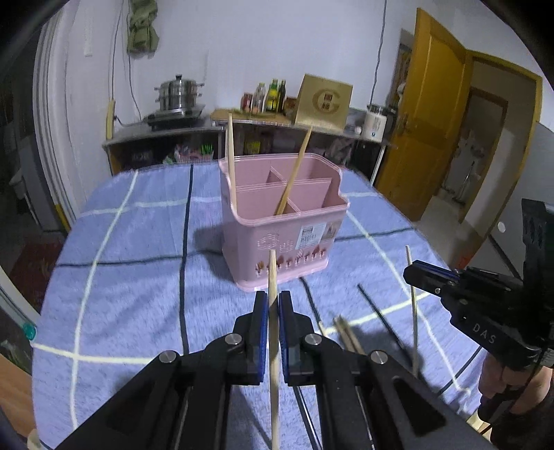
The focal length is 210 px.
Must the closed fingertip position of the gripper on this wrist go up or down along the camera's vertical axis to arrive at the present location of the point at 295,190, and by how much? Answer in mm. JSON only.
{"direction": "up", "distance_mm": 98}

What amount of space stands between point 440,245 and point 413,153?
97.8cm

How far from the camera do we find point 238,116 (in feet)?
3.340

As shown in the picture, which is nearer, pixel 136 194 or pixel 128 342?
pixel 128 342

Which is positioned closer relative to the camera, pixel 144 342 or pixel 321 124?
pixel 144 342

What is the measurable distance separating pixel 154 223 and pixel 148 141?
3.442 ft

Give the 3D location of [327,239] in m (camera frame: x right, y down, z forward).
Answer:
(0.071, -0.003, 0.280)

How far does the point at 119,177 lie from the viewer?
441 millimetres

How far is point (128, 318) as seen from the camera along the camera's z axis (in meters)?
0.206

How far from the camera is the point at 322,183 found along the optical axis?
0.269 metres

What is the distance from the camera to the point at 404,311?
0.871 ft

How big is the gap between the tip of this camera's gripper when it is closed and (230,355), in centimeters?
6.0

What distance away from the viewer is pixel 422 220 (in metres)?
1.938

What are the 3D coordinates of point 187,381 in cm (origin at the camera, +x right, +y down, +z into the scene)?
(-3.3, 5.3, 6.3)

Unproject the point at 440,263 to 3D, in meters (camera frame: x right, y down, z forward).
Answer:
(0.354, 0.046, 0.352)

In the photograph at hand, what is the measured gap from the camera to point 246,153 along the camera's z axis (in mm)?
1404

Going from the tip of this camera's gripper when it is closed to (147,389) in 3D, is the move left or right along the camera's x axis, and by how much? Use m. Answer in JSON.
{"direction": "left", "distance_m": 0.043}

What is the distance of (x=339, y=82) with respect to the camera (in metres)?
0.874

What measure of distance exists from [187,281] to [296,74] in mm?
1565

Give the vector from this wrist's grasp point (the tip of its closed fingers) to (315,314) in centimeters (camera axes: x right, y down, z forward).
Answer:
(5.2, 5.6, 12.5)

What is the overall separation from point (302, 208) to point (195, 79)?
1463 mm

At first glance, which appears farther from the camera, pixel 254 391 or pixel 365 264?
pixel 365 264

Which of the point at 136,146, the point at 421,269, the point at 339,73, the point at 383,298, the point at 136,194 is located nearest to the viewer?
the point at 421,269

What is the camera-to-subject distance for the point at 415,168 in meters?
1.406

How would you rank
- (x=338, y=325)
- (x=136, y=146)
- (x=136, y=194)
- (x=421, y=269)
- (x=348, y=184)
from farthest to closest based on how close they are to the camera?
(x=136, y=146) → (x=348, y=184) → (x=136, y=194) → (x=338, y=325) → (x=421, y=269)

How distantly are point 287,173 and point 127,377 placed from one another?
331 mm

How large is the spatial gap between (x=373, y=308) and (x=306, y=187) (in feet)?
0.627
